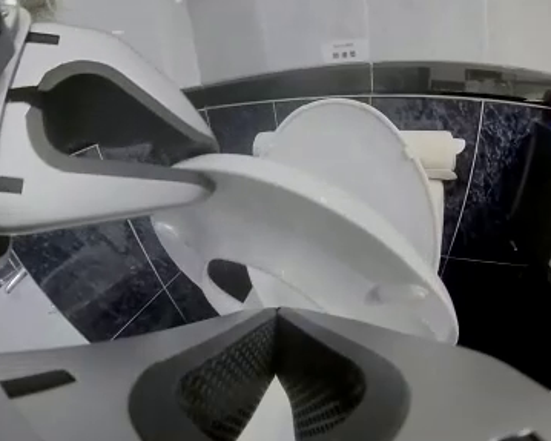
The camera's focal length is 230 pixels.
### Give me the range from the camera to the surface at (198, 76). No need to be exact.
0.56m

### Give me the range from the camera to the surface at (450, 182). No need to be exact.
0.44m

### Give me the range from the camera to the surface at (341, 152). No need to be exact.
0.33m

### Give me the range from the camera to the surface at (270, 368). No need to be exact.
0.11m

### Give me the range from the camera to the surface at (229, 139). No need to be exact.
0.65m

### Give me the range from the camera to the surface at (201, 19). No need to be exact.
0.46m

